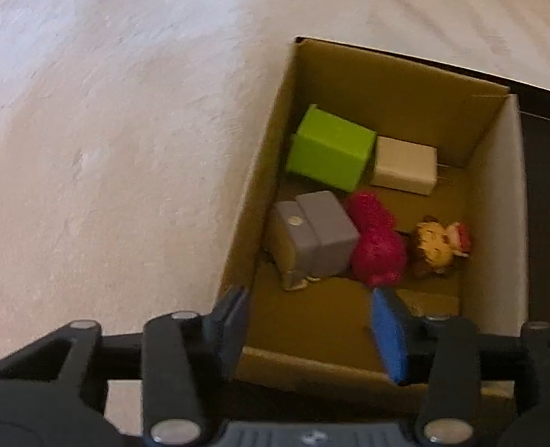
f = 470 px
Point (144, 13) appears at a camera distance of 443mm.
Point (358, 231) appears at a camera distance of 286mm.
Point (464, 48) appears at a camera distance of 430mm.
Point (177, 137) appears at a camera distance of 358mm.
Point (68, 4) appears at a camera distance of 457mm.
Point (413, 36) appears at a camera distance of 434mm.
